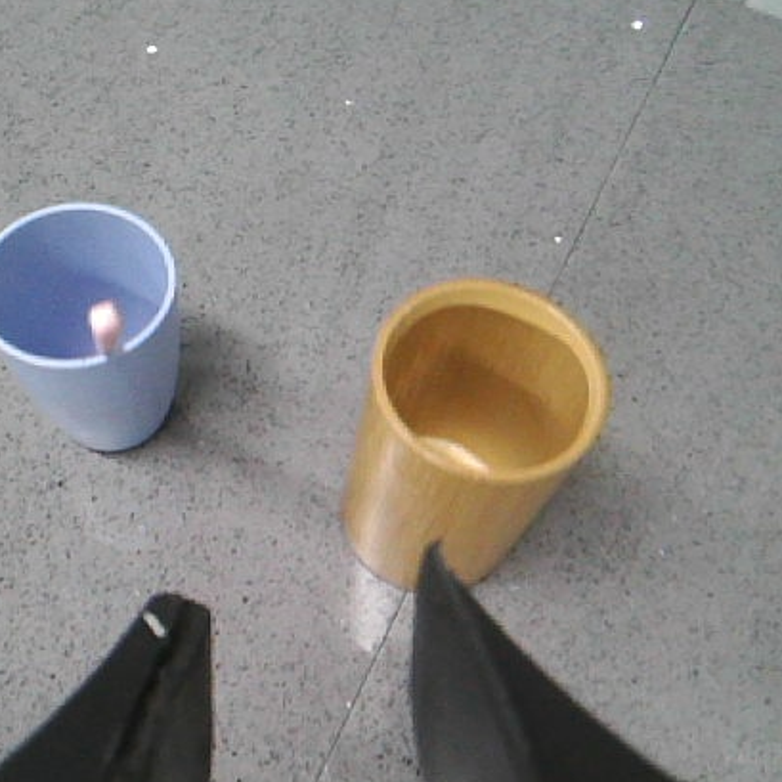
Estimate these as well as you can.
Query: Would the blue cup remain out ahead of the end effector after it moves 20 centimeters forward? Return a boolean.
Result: true
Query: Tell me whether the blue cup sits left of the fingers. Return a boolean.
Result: true
